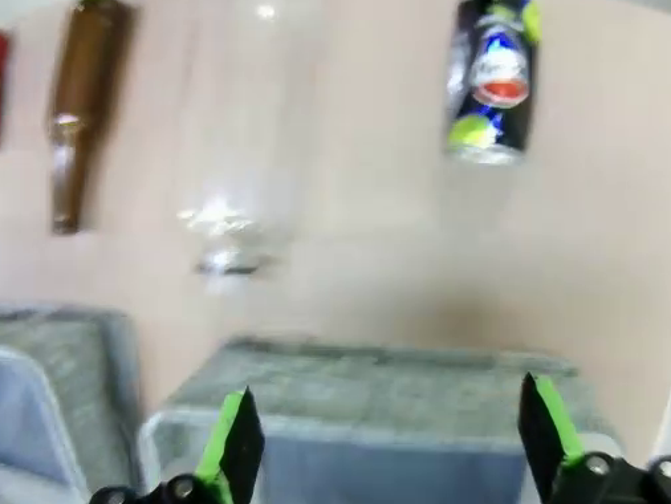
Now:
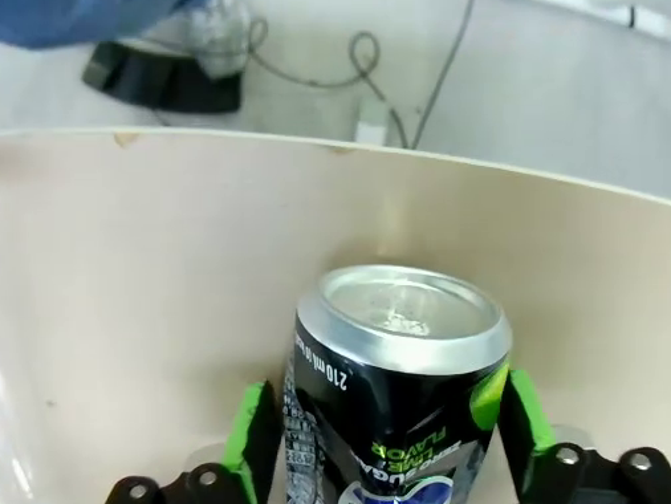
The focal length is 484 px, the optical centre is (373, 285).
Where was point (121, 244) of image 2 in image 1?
out of view
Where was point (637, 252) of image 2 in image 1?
[592, 10]
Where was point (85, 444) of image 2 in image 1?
[337, 90]
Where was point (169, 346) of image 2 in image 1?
[396, 34]
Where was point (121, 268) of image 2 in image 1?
[381, 4]
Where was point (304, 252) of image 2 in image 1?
[455, 0]
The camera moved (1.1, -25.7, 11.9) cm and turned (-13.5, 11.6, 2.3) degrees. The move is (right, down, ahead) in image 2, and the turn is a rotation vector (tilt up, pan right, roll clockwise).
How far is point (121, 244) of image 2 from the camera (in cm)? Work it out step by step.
Match in image 1: out of view, so can't triangulate
Depth by eye ≈ 12.0 cm
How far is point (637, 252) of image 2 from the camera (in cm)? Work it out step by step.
Match in image 1: (592, 10)
Lens distortion: too large to triangulate
Depth by eye ≈ 13.5 cm
